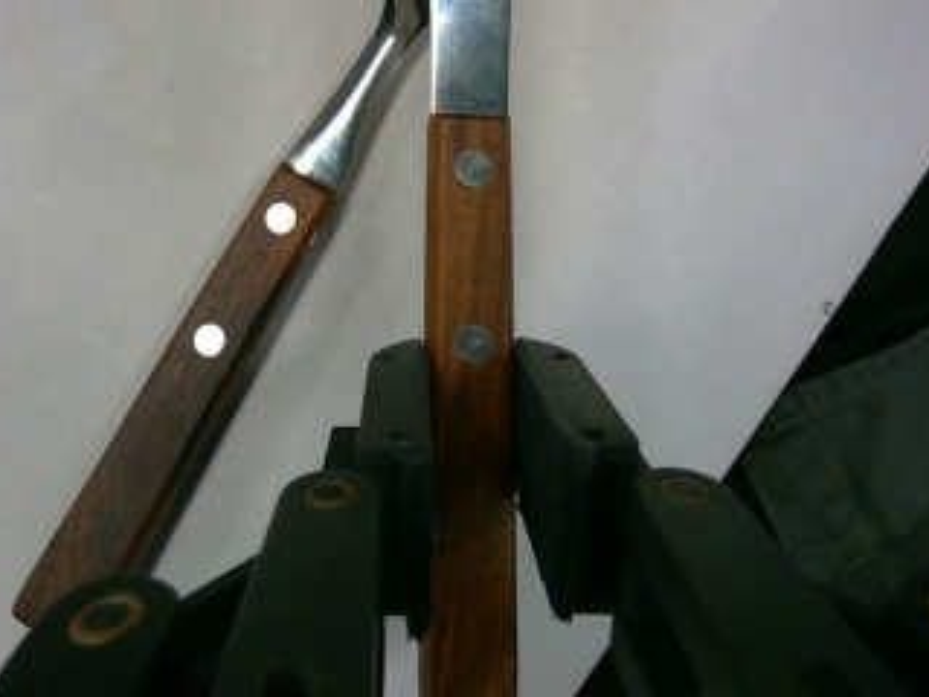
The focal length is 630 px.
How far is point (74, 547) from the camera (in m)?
0.117
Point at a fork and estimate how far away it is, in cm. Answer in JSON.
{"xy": [224, 332], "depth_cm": 12.1}
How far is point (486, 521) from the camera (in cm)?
8.9
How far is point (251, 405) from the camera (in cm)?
12.7
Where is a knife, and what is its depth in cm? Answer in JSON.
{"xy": [465, 291], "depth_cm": 9.0}
